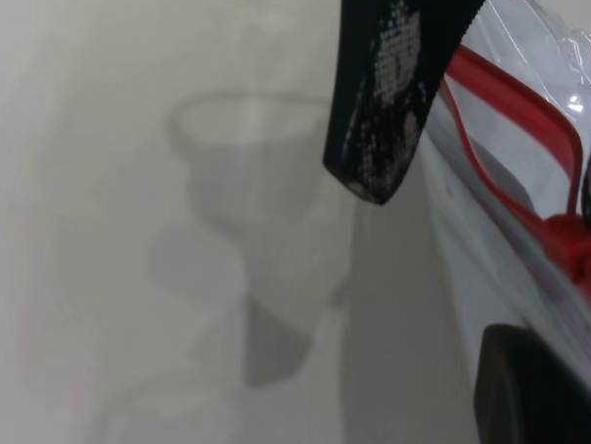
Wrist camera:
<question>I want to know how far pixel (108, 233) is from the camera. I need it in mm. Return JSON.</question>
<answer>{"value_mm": 237}</answer>
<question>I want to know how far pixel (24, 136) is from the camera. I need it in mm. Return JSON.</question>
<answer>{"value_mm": 262}</answer>
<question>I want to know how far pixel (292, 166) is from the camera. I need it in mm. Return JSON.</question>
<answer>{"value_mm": 266}</answer>
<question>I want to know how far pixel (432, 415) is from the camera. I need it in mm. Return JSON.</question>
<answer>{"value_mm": 208}</answer>
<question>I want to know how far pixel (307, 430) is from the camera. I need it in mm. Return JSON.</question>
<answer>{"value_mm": 199}</answer>
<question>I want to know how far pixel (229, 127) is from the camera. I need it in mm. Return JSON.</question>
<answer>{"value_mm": 274}</answer>
